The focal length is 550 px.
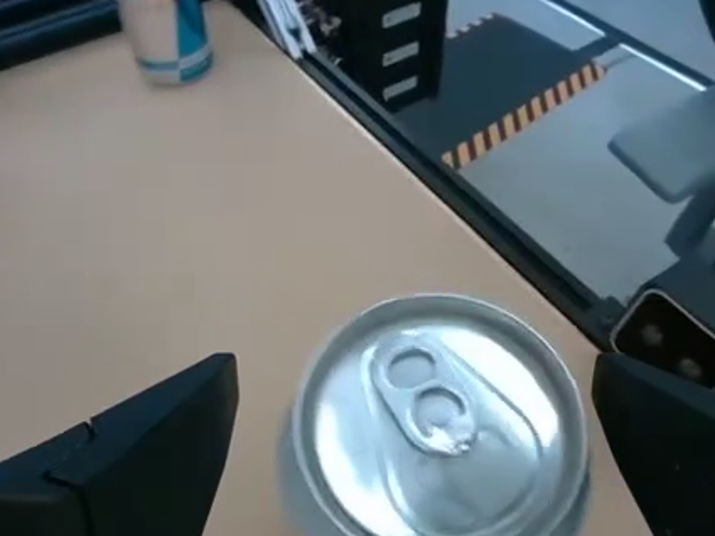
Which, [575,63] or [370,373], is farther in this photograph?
[575,63]

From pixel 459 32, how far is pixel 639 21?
54.9 centimetres

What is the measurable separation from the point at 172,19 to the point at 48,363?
22.8 cm

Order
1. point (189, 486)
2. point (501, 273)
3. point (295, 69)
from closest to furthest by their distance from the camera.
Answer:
point (189, 486) < point (501, 273) < point (295, 69)

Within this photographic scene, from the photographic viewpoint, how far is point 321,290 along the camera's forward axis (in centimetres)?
27.9

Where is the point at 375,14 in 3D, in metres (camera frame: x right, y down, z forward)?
(0.018, -0.250, 0.543)

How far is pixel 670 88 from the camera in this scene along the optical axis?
1.422m

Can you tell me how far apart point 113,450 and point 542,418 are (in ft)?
0.236

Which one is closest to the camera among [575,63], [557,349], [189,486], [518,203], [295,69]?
[189,486]

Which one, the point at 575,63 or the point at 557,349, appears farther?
the point at 575,63

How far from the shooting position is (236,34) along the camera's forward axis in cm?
43.0

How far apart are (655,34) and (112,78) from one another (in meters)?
1.656

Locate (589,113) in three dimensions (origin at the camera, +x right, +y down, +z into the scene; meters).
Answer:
(0.582, -0.387, 1.366)

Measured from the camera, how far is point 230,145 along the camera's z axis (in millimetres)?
350

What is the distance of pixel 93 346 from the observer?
0.262 m

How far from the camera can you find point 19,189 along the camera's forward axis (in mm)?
330

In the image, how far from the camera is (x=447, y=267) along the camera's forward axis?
0.286m

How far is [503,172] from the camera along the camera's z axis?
124.5 centimetres

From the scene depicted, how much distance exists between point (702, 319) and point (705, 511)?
0.145m

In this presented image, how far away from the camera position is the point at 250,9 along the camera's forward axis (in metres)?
0.438

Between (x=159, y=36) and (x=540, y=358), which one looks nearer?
(x=540, y=358)

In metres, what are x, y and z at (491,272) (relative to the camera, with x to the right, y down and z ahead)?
(0.070, 0.002, 0.283)

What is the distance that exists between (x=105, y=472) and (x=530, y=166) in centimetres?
129.3
